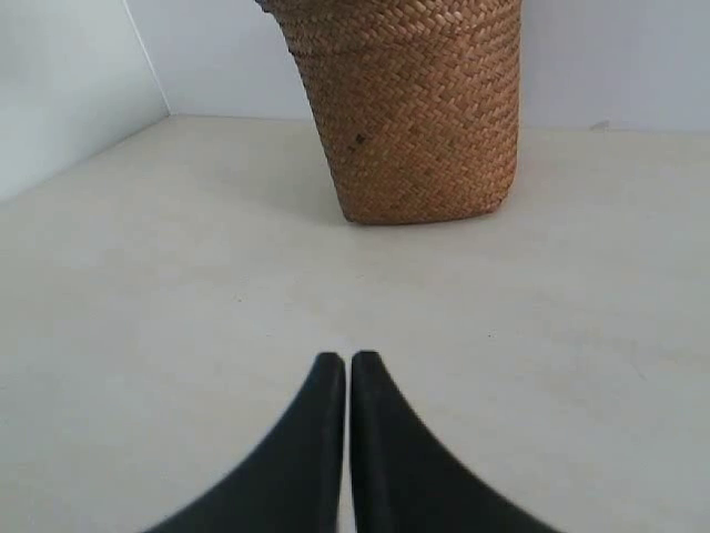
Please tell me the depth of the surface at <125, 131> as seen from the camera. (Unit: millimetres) roughly 1078 mm
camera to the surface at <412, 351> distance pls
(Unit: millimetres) roughly 410 mm
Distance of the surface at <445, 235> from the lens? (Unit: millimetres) roughly 533 mm
